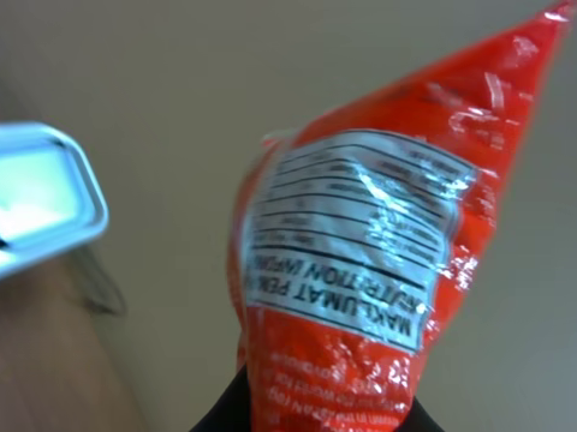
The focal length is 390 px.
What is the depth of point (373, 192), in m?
0.068
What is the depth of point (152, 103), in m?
0.366
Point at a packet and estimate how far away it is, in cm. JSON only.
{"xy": [358, 264], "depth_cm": 6.4}
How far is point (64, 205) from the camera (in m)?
0.288
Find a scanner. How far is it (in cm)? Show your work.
Position in the image: (11, 205)
Edges: (18, 124), (24, 267)
Apparent size = √((24 − 18)² + (267 − 124)²) = 143 px
Actual size ≈ 10.0 cm
Distance = focal length × actual size / apparent size = 390 × 10.0 / 143 = 27.3 cm
